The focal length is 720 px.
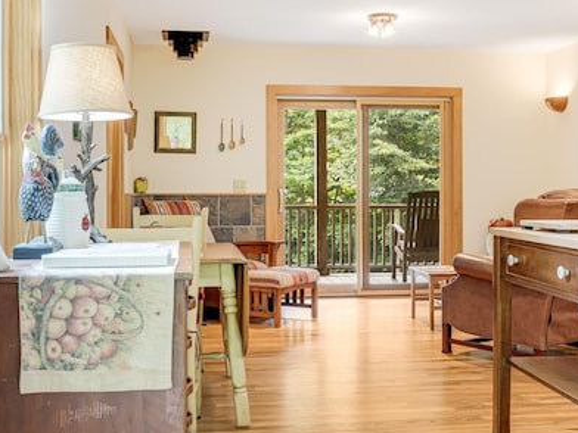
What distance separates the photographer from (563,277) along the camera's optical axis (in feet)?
6.96

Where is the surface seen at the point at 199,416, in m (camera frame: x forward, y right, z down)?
(3.30, -0.40, 0.90)

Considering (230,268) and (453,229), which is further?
(453,229)

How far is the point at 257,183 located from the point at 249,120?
587mm

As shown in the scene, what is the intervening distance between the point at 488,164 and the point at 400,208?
95 cm

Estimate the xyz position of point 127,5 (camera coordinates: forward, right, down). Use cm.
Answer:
(512, -115, -151)

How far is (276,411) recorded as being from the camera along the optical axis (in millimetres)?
3364

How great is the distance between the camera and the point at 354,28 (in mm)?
5840

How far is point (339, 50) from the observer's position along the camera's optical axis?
667 centimetres

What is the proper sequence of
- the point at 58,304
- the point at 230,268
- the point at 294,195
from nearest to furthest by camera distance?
the point at 58,304, the point at 230,268, the point at 294,195

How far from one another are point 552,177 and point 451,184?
0.97 meters

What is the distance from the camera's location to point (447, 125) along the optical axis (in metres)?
6.90

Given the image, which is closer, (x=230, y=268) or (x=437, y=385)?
(x=230, y=268)

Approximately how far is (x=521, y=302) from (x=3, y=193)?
2.70 meters

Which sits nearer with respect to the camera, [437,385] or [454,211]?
[437,385]

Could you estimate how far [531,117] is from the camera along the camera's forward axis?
6.94 metres

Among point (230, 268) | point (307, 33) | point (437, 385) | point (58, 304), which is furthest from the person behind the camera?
point (307, 33)

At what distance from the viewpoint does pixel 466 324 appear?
14.4ft

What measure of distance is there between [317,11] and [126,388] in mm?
4192

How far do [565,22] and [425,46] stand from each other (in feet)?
4.40

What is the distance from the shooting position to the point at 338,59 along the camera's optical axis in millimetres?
6684

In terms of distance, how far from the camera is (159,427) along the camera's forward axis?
161cm

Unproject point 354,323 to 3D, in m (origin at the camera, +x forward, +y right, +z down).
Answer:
(5.57, 0.51, 0.82)
